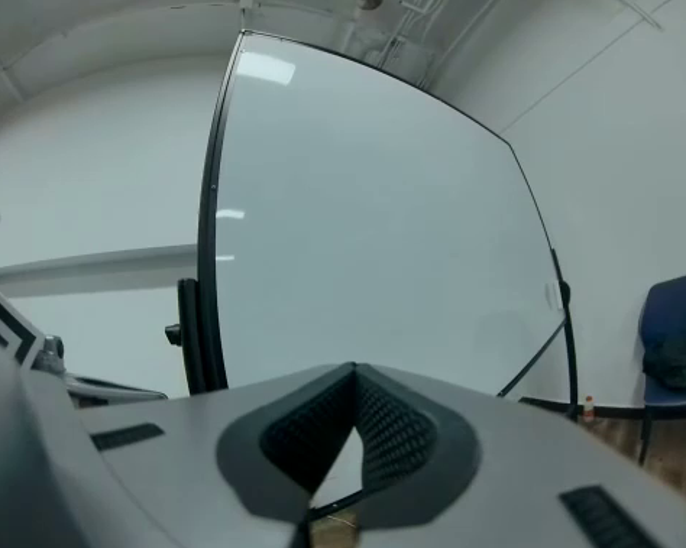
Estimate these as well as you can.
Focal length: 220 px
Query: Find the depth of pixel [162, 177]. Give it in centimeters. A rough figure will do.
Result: Depth: 86 centimeters.
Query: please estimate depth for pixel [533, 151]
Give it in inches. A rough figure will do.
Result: I'd say 41 inches.
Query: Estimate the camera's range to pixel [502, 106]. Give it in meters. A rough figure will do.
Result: The depth is 1.14 meters.
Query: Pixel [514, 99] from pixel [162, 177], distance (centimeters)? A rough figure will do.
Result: Around 233 centimeters.
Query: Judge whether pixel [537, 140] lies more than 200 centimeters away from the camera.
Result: no
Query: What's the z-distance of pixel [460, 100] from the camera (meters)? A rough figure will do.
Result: I'd estimate 1.47 meters.
